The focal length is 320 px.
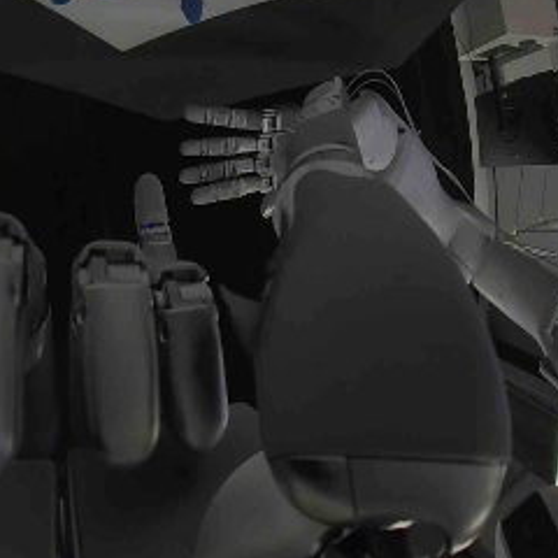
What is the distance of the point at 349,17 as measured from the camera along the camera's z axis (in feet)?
1.20

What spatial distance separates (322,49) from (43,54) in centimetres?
43.4

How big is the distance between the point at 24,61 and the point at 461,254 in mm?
692

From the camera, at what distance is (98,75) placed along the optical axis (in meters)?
0.35

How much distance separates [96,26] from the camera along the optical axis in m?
0.23

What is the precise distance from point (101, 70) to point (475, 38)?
1.62 metres

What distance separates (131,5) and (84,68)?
152mm

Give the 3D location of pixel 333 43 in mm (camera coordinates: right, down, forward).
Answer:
(101, -308, 455)

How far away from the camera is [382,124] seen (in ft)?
1.24

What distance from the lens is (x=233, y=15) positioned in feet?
1.00

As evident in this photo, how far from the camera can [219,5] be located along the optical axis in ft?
0.90

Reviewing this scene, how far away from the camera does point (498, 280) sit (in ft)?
1.57

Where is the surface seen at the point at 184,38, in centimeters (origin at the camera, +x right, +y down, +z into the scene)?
(-11.3, -24.2, 33.0)

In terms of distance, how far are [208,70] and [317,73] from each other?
26.0cm

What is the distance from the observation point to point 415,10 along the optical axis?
35.7 centimetres

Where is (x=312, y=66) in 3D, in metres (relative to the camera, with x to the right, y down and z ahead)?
(0.076, -0.333, 0.559)

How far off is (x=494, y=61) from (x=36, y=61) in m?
1.77

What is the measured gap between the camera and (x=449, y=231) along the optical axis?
1.685 ft
